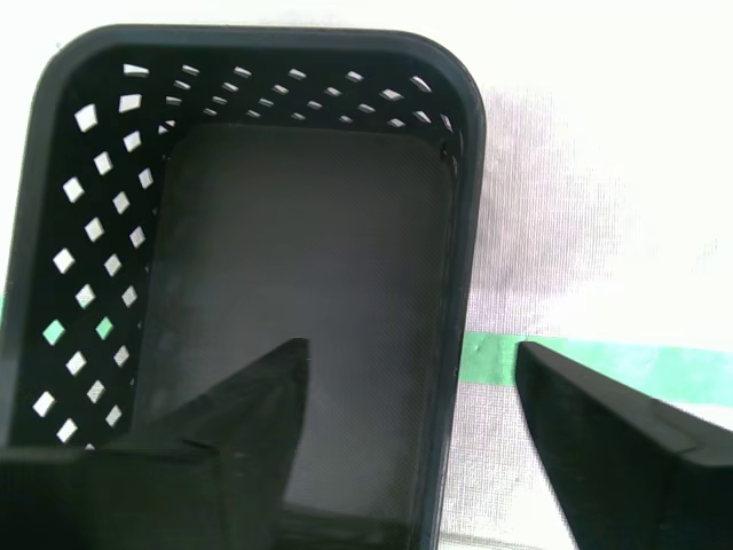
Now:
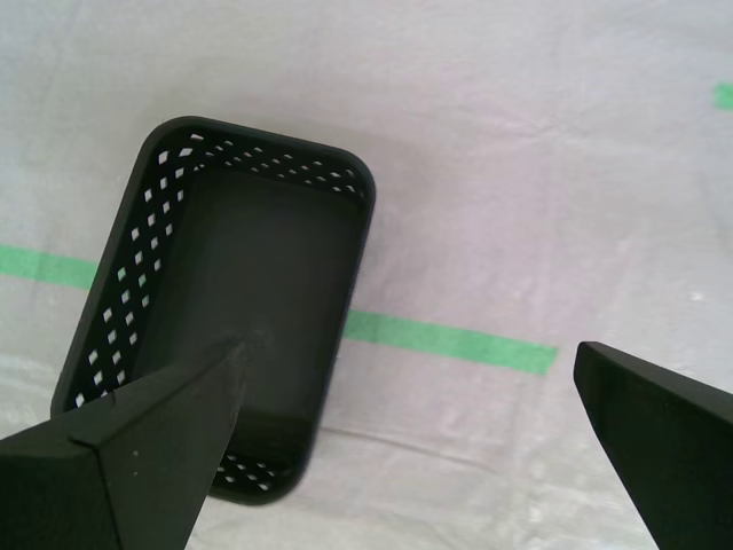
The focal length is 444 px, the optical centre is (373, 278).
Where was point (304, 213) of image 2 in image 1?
[347, 175]
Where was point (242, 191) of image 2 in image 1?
[242, 155]
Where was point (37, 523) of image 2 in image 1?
on the gripper
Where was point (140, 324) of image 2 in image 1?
[121, 392]
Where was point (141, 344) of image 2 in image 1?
[131, 419]
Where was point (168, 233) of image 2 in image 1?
[138, 243]
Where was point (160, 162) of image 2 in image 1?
[84, 127]
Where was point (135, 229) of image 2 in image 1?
[62, 253]
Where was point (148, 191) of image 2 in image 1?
[71, 183]
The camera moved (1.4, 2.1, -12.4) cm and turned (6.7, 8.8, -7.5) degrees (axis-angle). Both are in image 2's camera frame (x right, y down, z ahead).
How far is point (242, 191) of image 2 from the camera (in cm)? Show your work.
Match in image 1: (242, 155)
Lens distortion: small
Without the rotation = (242, 155) rotated by (-6.7, -8.8, 7.5) degrees = (184, 183)
Parallax in x = 184 - 242 = -58 px
Pixels from centre = 184 - 373 = -189 px
Depth = (focal length · move right - pixels from centre · move ahead) / parallax = (444 · 1.4 - (-189) · (-12.4)) / (-58) = (621.6 - 2343.6) / (-58) = -1722 / (-58) = 29.7 cm
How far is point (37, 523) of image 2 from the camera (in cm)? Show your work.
Match in image 1: it moves with the camera, so can't triangulate
Depth ≈ 4.8 cm
